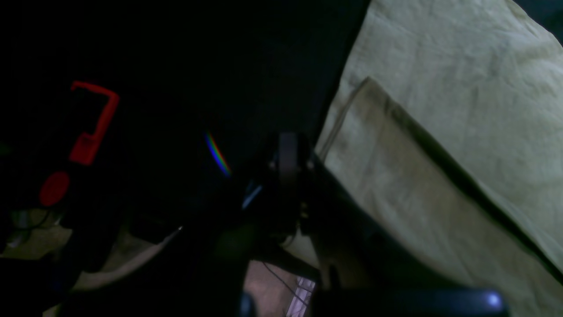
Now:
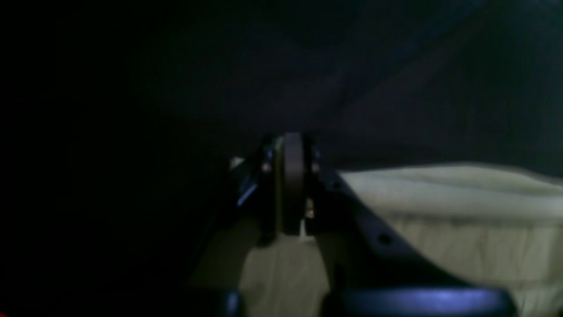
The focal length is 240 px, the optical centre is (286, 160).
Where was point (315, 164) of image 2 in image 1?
on the gripper
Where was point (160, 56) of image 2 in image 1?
out of view
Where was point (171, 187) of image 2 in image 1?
[301, 32]
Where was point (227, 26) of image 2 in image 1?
out of view
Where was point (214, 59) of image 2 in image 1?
out of view
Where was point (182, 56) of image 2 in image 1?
out of view
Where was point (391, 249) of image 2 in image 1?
on the gripper
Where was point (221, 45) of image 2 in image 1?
out of view
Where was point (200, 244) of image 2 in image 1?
on the gripper
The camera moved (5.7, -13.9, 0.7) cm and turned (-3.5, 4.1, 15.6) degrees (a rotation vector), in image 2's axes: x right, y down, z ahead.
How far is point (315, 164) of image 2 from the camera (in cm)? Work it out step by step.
Match in image 1: it moves with the camera, so can't triangulate
Estimated depth ≈ 9.0 cm
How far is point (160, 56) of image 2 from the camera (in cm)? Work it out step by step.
Match in image 1: out of view, so can't triangulate
Estimated depth ≈ 19.6 cm
